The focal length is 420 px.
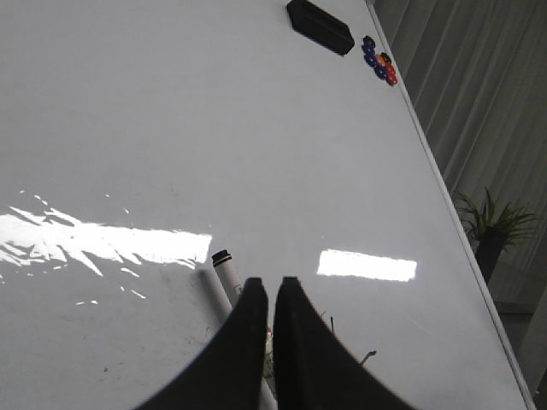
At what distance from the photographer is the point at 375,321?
0.425m

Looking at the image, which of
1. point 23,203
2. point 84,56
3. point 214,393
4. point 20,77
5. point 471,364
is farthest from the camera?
point 471,364

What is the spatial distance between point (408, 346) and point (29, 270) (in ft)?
1.166

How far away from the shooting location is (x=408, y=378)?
415 mm

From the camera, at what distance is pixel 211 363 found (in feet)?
0.238

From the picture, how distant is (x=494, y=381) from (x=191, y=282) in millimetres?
400

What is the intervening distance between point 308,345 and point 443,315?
47.6cm

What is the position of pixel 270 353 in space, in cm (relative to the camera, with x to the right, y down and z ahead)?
(-0.1, 4.3, 10.9)

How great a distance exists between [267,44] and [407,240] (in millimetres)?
309

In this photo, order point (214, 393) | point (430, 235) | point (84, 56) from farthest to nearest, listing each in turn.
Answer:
point (430, 235) > point (84, 56) > point (214, 393)

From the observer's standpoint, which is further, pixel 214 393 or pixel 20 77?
pixel 20 77

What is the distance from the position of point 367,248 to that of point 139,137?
27.1 cm

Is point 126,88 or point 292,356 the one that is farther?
point 126,88

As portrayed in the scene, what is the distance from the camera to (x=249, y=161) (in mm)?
423

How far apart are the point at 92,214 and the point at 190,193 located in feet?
0.275

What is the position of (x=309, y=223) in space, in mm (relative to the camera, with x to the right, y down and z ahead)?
(37, 37, 435)

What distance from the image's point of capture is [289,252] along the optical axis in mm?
397

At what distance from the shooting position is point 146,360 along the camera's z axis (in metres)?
0.274

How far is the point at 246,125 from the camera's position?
1.468 feet

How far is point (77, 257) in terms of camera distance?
278 mm

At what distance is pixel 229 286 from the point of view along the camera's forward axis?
12.56 inches

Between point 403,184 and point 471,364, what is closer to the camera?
point 471,364

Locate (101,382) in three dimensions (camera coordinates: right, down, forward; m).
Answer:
(-0.103, 0.115, 0.253)
